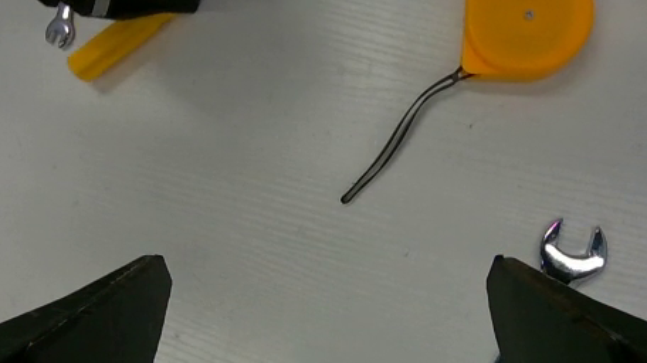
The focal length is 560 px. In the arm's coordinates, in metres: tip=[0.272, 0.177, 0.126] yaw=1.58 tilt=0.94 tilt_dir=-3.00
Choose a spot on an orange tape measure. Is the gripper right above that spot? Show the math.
Orange tape measure: pixel (524, 12)
Going straight down, the gripper lands at: (379, 252)
Gap right in the image ≈ 0.069 m
Gap up in the image ≈ 0.106 m
Image right, in the arm's axes = (cos(yaw), sin(yaw)) = (cos(1.58), sin(1.58)) = (-0.009, 1.000)
Image up, in the arm's axes = (-sin(yaw), cos(yaw)) = (-1.000, -0.009)
Move = gap right * image right + gap up * image up = 0.069 * (-0.009, 1.000) + 0.106 * (-1.000, -0.009) = (-0.107, 0.068) m
New position = tip + move = (0.272, 0.177) + (-0.107, 0.068) = (0.165, 0.245) m
Length of the move = sqrt((-0.107)^2 + 0.068^2) = 0.127 m
Lined up (within 0.02 m)? 0.127 >= 0.02, so no
